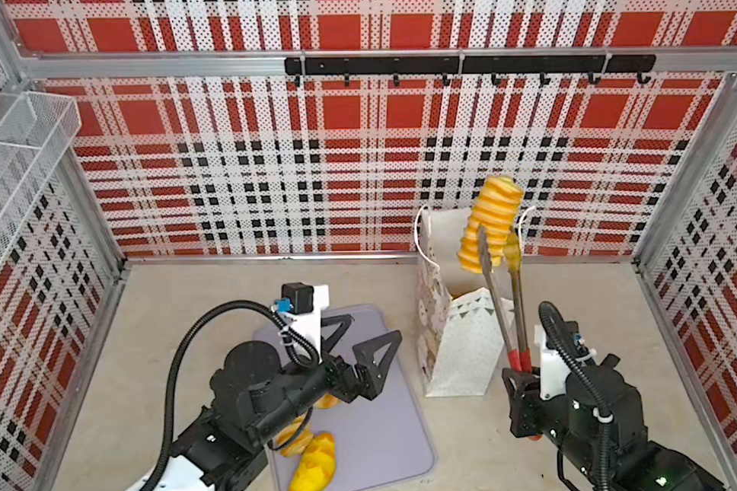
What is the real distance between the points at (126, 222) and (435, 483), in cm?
82.8
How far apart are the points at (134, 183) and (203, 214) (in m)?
0.148
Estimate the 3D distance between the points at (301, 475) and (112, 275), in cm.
68.1
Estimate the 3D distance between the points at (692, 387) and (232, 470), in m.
0.940
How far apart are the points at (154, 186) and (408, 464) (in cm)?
73.7
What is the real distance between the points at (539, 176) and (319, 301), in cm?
70.4
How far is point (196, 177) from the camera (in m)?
1.125
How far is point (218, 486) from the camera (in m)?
0.546
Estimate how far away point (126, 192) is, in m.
1.139
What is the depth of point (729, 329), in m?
1.002
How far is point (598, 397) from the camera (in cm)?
52.6
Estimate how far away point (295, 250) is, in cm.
128.1
